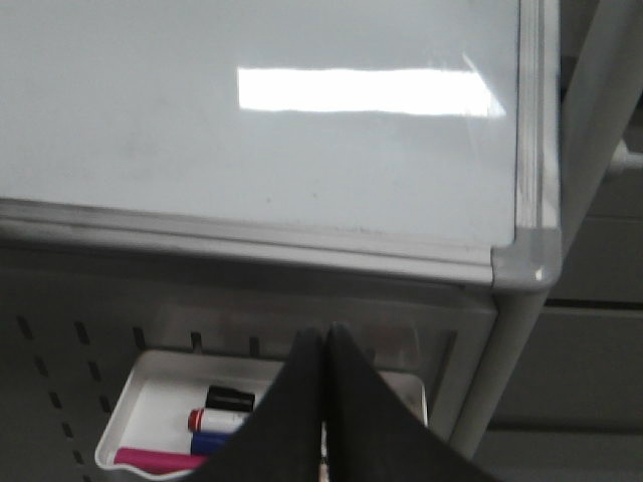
Tell me the distance from the viewpoint to the surface at (521,110). Measure in m. -> 0.246 metres
distance the surface at (261,160) and the surface at (521,110)
Measure in m. -> 0.131 metres
Judge whether the surface at (12,396) lies more than 0.2 metres away from the camera. Answer yes or no. -> yes
Find the depth of the surface at (464,430). Measure in m. -> 0.360 metres
The surface at (136,246) is how far from the camera, in m? -> 0.224 metres
At what distance from the camera does the surface at (216,31) appear, in m? -> 0.250 metres
Looking at this photo, what's the depth of the surface at (27,25), in m? -> 0.247 metres
